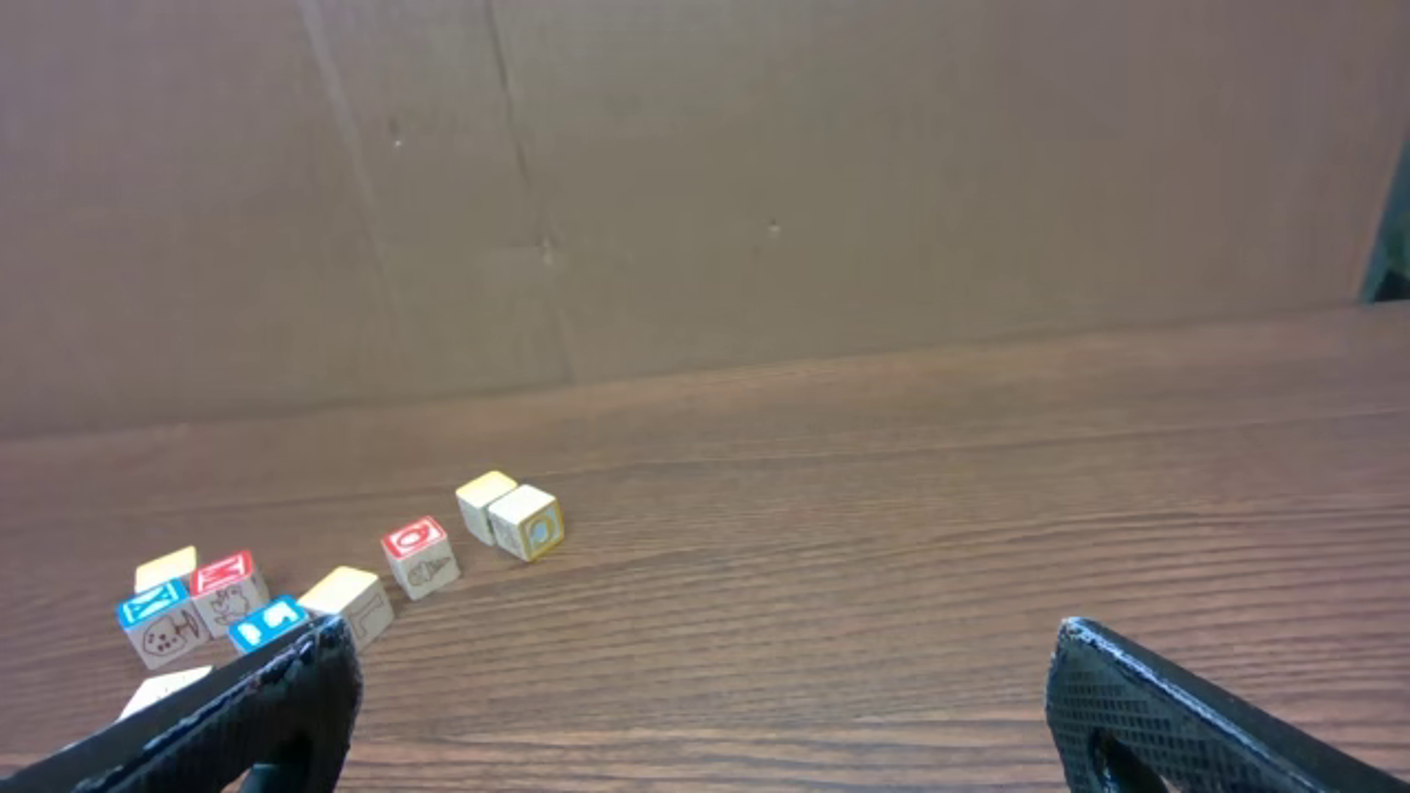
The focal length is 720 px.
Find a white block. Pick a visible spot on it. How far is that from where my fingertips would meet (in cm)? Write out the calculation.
Where the fingertips would meet: pixel (697, 656), depth ≈ 9.5 cm
White block: pixel (419, 542), depth ≈ 40.2 cm
Forward = object depth - fingertip depth = 40.2 - 9.5 = 30.7 cm
Right of the fingertips ≈ -15.7 cm
Down from the fingertips ≈ 4.9 cm
Distance = sqrt(forward^2 + right^2 + down^2) = sqrt(30.7^2 + (-15.7)^2 + 4.9^2) = 34.8 cm
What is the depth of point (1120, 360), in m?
0.546
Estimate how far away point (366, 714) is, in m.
0.333
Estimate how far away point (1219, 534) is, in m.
0.362
